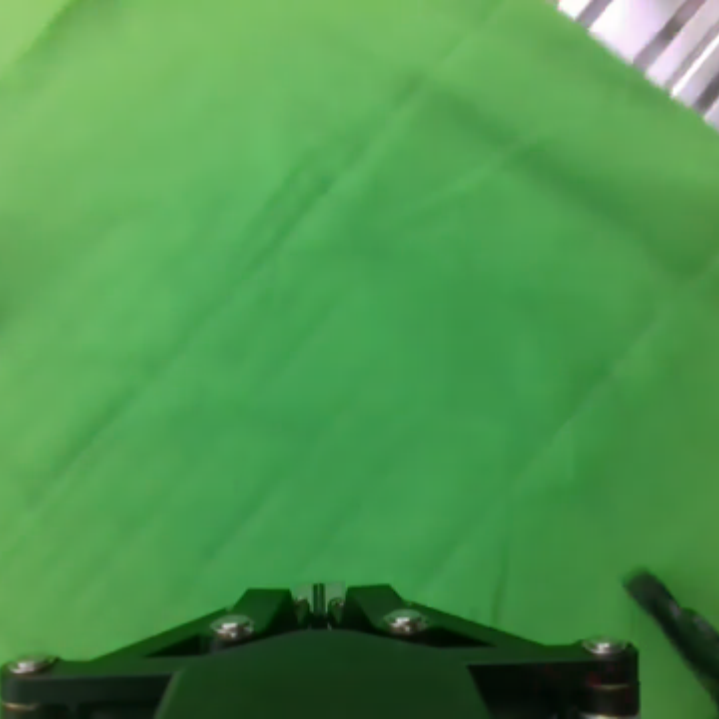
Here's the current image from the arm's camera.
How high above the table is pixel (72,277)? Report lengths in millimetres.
It's 0 millimetres up.

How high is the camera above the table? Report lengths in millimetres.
It's 482 millimetres up.

